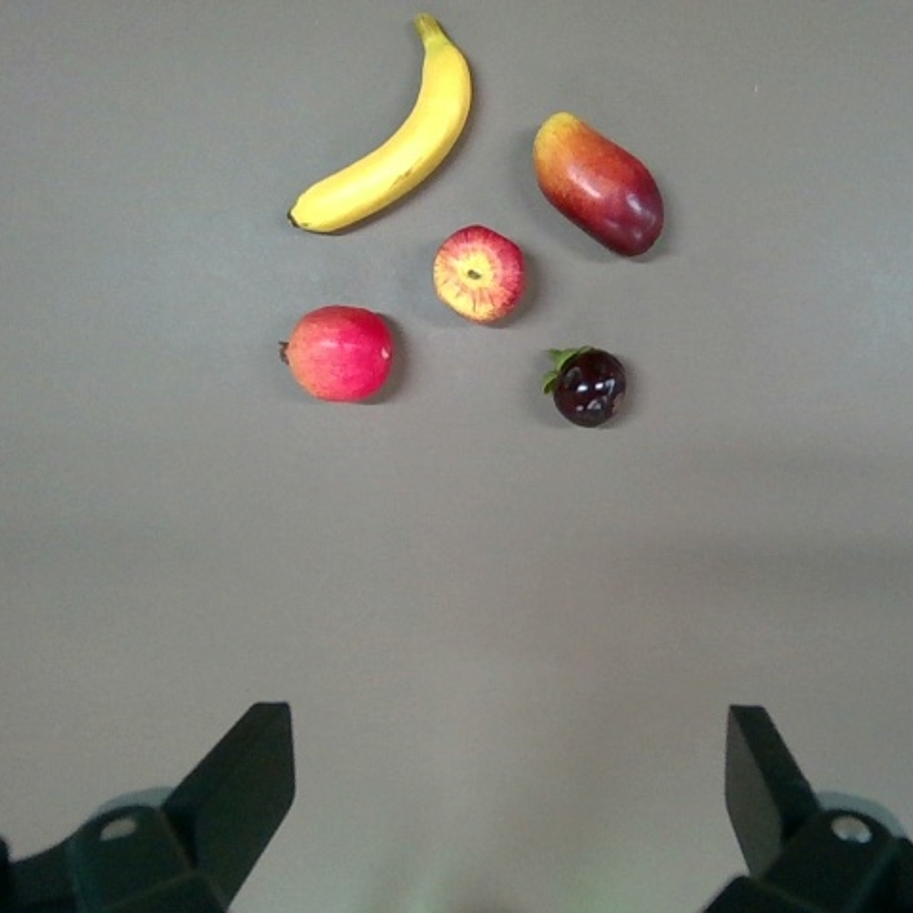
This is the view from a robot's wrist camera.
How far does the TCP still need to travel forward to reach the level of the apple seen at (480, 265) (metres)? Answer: 0.396 metres.
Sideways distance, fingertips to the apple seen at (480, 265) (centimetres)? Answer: Left 4.6 centimetres.
